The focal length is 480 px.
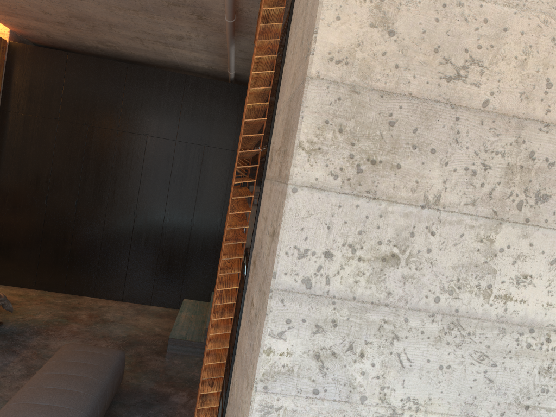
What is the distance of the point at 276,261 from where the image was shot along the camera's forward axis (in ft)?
2.98

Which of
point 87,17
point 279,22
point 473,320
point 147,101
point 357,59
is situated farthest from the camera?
point 147,101

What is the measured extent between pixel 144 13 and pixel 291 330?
162 inches

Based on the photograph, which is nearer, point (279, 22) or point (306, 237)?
point (306, 237)

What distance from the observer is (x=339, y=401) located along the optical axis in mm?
937

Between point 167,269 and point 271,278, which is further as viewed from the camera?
point 167,269

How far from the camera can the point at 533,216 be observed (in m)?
0.95

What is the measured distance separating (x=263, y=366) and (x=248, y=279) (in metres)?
0.65

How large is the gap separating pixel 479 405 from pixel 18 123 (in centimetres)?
635

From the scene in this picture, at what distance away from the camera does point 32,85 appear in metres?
5.95

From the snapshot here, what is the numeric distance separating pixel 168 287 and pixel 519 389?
570cm

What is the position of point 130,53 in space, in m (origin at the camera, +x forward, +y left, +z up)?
(6.10, 1.87, 1.96)

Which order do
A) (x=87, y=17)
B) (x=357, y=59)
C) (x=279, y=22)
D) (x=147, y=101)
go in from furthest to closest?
1. (x=147, y=101)
2. (x=87, y=17)
3. (x=279, y=22)
4. (x=357, y=59)

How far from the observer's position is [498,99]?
92cm

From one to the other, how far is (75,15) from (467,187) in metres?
4.87

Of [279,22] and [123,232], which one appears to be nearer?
[279,22]

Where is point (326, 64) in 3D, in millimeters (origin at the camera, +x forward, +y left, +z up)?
(885, -88, 265)

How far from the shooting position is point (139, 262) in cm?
623

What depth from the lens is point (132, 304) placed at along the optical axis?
6.22m

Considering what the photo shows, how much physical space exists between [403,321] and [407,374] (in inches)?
4.3

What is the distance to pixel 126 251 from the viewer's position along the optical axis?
6207 millimetres

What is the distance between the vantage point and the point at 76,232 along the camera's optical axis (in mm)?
6133

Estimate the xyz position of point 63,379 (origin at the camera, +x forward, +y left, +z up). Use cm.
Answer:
(316, 141, -112)
